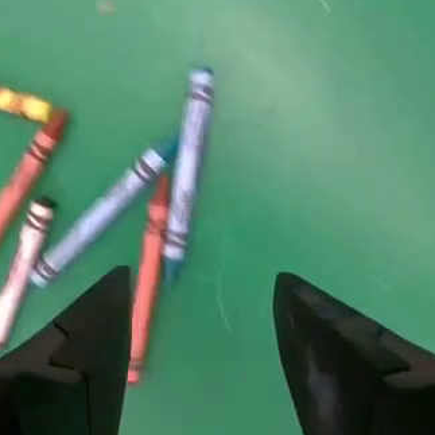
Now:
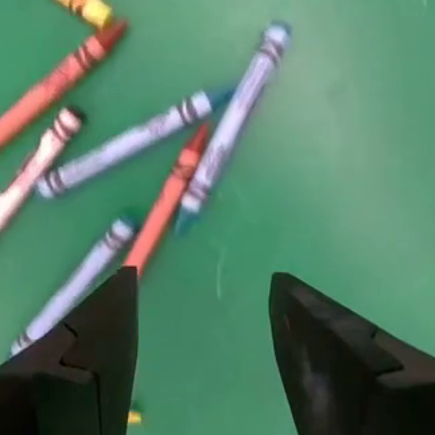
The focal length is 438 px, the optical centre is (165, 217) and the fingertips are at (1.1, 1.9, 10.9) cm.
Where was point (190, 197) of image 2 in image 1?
[171, 246]
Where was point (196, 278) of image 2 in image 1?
[200, 320]
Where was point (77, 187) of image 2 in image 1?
[67, 269]
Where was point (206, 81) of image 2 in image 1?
[151, 138]
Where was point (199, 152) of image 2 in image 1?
[166, 203]
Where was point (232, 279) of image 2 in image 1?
[235, 311]
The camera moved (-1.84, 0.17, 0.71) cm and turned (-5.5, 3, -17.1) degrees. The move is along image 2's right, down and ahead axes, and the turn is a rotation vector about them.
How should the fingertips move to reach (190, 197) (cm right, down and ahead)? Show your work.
Same point in image 1: (171, 246)
Lens distortion: small
With the camera's turn undone = (171, 246) rotated by (5.5, -3, 17.1) degrees = (146, 202)
Disparity in x = 146 - 190 = -44 px
Pixels from centre = 146 - 165 = -19 px
Depth = (focal length · move right - pixels from centre · move ahead) / disparity = (438 · (-1.84) - (-19) · 0.71) / (-44) = (-805.92 - (-13.49)) / (-44) = -792.43 / (-44) = 18.0 cm
Right of the camera = (x - centre x) · depth / focal length = (190 - 165) · 18.0 / 438 = 1.0 cm
Down from the camera = (y - centre y) · depth / focal length = (197 - 217) · 18.0 / 438 = -0.8 cm
Offset = (right, down, depth) - fingertips = (1.0, -0.8, 18.0) - (1.1, 1.9, 10.9) = (-0.1, -2.7, 7.1) cm
If I closed now, would that point be between the fingertips? no
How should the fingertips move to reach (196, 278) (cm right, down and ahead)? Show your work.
Same point in image 1: (200, 320)
Lens distortion: small
With the camera's turn undone = (200, 320) rotated by (5.5, -3, 17.1) degrees = (152, 279)
Disparity in x = 152 - 196 = -44 px
Pixels from centre = 152 - 165 = -13 px
Depth = (focal length · move right - pixels from centre · move ahead) / disparity = (438 · (-1.84) - (-13) · 0.71) / (-44) = (-805.92 - (-9.23)) / (-44) = -796.69 / (-44) = 18.1 cm
Right of the camera = (x - centre x) · depth / focal length = (196 - 165) · 18.1 / 438 = 1.3 cm
Down from the camera = (y - centre y) · depth / focal length = (278 - 217) · 18.1 / 438 = 2.5 cm
Offset = (right, down, depth) - fingertips = (1.3, 2.5, 18.1) - (1.1, 1.9, 10.9) = (0.2, 0.6, 7.2) cm
If I closed now, would that point be between the fingertips? no
